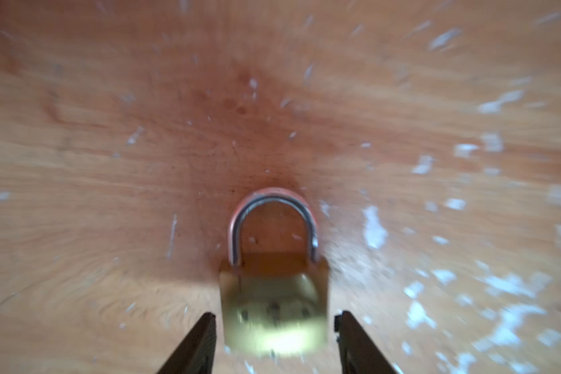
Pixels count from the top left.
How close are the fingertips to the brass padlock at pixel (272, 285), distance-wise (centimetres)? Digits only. 1.6
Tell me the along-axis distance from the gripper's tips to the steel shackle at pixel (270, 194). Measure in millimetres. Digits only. 27
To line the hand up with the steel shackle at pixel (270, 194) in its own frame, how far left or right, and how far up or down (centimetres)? left by 0.1 and up by 4.3
